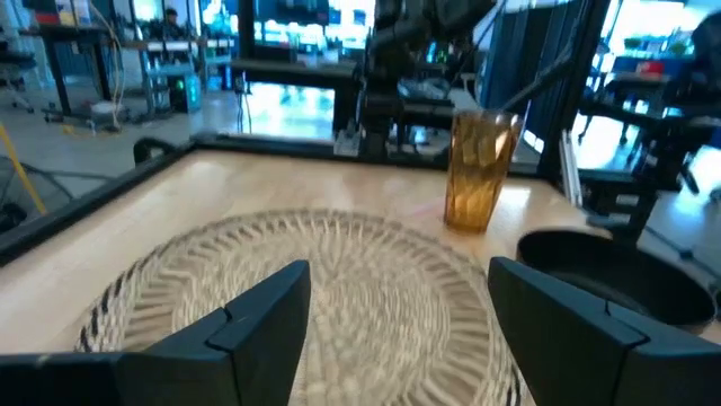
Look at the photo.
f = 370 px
Operator: Tell me: the surface at [94, 72] or the surface at [569, 100], which is nearer the camera?
Robot: The surface at [569, 100] is closer to the camera.
Operator: What's the depth of the surface at [122, 121] in this frame, in m?
Robot: Its depth is about 3.99 meters.
Operator: Out of the surface at [74, 67] and the surface at [512, 182], which one is the farther away?
Robot: The more distant is the surface at [74, 67].
Operator: What's the depth of the surface at [0, 193] in this frame, in m?
Robot: I'd say 1.33 meters.
Operator: What's the straight distance from the surface at [94, 72] over to the surface at [512, 182], in m?
Robot: ~4.74 meters
Operator: Check: the surface at [151, 94] nearer than 2 meters to camera? Answer yes or no.
Robot: no
